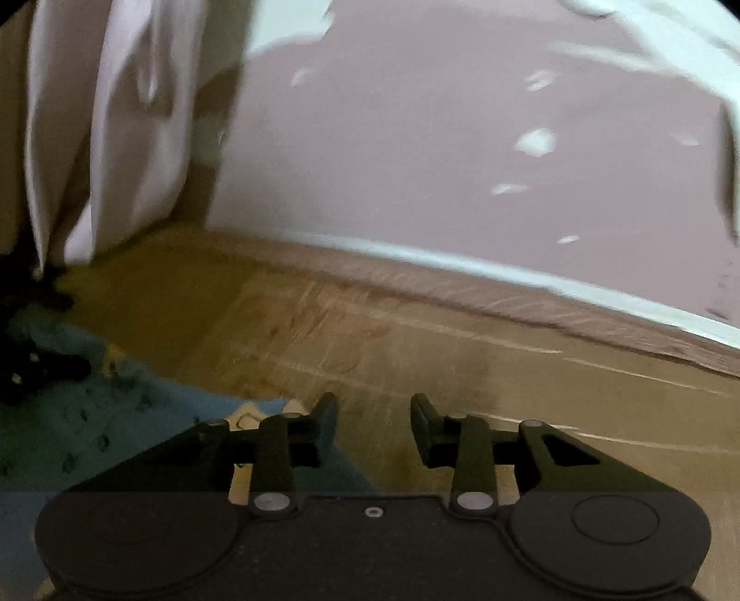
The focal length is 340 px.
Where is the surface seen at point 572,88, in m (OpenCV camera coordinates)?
(0.163, -0.191, 0.205)

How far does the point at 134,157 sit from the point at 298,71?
6.88 inches

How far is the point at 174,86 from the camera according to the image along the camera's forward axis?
0.216 metres

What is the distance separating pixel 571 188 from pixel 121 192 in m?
0.420

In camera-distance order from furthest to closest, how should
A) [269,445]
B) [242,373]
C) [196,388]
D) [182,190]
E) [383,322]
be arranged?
[182,190], [383,322], [242,373], [196,388], [269,445]

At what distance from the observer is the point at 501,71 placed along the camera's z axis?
216 millimetres

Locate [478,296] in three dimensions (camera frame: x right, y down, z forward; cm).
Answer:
(8.3, -1.8, 27.1)

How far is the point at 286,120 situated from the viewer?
0.934 ft

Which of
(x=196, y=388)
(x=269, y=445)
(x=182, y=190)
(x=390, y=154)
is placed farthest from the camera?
(x=182, y=190)

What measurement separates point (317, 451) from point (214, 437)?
0.097 ft

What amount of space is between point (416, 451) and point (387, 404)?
3.4 cm

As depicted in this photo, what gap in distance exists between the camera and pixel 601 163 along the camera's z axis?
0.763 feet

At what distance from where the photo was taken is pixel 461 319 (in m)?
0.253

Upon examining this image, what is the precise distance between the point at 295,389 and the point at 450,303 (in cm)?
13.6

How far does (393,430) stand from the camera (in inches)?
7.16

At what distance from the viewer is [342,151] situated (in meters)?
0.292

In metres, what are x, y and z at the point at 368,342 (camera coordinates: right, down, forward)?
(-0.005, 0.016, 0.232)

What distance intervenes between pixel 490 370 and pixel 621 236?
19.8cm

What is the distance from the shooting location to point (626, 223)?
253mm

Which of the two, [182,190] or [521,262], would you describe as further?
[182,190]

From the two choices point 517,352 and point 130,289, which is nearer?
point 517,352

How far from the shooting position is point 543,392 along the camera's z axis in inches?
7.95

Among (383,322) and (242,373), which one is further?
(383,322)
